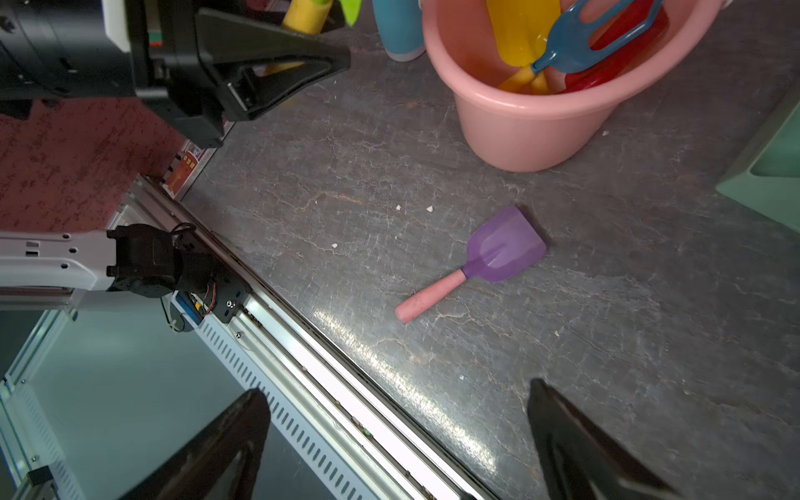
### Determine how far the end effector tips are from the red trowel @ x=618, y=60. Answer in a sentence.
The separation between the fingertips and the red trowel @ x=618, y=60 measures 34.6 cm.

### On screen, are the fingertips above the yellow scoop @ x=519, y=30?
No.

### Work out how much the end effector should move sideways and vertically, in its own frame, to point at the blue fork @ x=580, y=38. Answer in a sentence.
The sideways and vertical offset from the gripper's axis to the blue fork @ x=580, y=38 is 18.9 cm right and 13.6 cm up.

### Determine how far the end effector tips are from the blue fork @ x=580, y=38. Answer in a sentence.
The separation between the fingertips and the blue fork @ x=580, y=38 measures 36.8 cm.

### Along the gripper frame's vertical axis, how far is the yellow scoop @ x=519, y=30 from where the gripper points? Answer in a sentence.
The gripper's vertical error to the yellow scoop @ x=519, y=30, expressed in its own frame, is 15.0 cm up.

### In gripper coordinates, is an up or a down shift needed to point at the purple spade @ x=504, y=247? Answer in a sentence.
In the tool frame, the vertical direction toward the purple spade @ x=504, y=247 is down.

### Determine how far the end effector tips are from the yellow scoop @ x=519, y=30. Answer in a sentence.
The separation between the fingertips and the yellow scoop @ x=519, y=30 measures 39.3 cm.

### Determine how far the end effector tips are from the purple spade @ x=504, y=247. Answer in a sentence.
The separation between the fingertips and the purple spade @ x=504, y=247 measures 30.3 cm.

